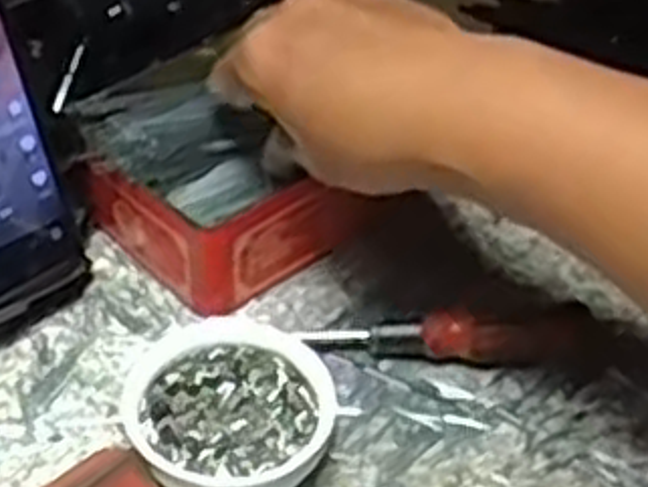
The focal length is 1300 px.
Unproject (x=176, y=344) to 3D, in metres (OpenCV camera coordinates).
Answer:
(-0.054, 0.037, 0.476)

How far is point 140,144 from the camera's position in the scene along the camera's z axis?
53.2 cm

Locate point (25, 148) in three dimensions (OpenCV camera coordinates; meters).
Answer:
(-0.113, -0.036, 0.487)

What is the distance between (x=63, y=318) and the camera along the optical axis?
1.703 ft

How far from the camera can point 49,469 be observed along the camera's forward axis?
1.517 ft

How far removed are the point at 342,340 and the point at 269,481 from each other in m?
0.084

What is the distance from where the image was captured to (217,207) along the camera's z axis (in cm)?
52.8

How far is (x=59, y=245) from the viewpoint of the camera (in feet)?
1.647

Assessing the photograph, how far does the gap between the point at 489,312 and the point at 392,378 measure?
1.92 inches

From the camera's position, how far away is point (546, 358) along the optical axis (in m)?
0.508

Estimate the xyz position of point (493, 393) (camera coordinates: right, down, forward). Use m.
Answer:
(0.063, 0.056, 0.498)

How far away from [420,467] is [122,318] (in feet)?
0.445

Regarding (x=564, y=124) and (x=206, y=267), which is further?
(x=206, y=267)

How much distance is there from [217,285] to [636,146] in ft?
0.614

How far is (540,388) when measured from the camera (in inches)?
19.68

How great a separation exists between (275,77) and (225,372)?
0.355 ft

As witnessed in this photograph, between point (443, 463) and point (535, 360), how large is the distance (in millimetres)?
61

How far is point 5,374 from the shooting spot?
0.494 meters

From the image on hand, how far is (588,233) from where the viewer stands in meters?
0.394
